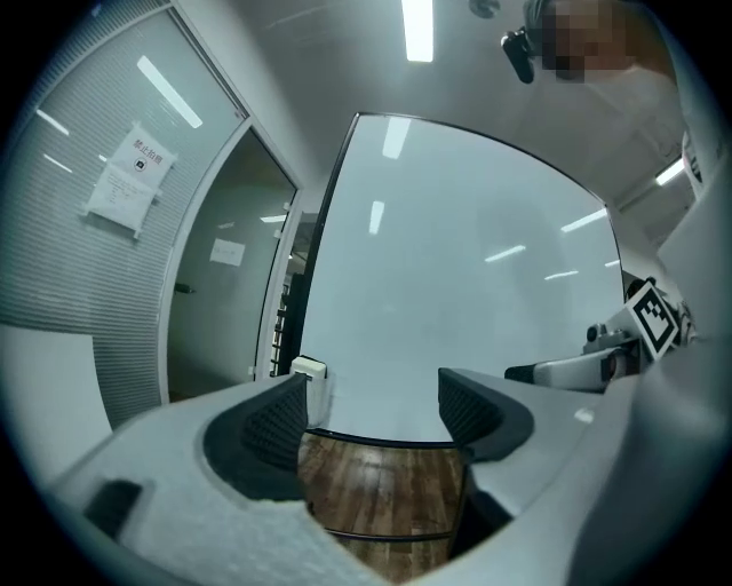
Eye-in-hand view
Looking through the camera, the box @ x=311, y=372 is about 240 millimetres away.
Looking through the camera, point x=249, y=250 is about 1296 millimetres away.
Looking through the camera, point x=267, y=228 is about 1424 millimetres away.
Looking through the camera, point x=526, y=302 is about 307 millimetres away.
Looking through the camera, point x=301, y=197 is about 1682 millimetres away.
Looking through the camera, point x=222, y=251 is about 1041 millimetres away.
